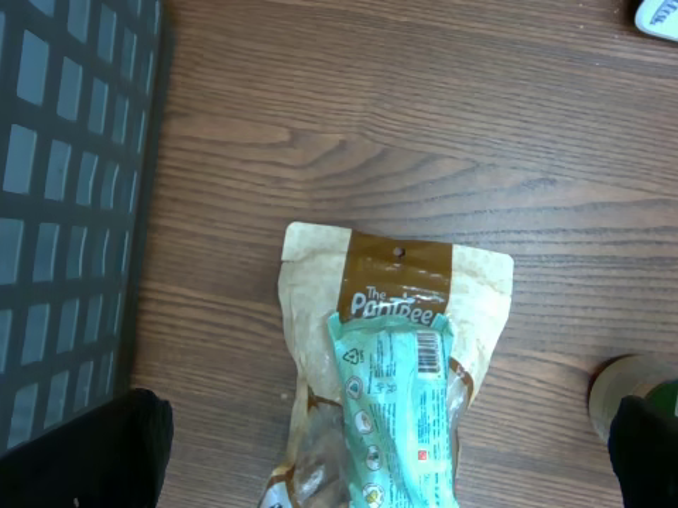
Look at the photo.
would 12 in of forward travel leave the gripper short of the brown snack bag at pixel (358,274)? No
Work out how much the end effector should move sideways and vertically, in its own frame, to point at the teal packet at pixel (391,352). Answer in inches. Right by 0.2 in and down by 3.7 in
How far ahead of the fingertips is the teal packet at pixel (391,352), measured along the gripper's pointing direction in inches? 5.6 in
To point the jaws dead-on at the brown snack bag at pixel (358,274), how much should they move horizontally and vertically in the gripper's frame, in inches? Left by 0.7 in and down by 2.7 in
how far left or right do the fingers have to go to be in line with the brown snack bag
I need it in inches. Left by 0.7 in
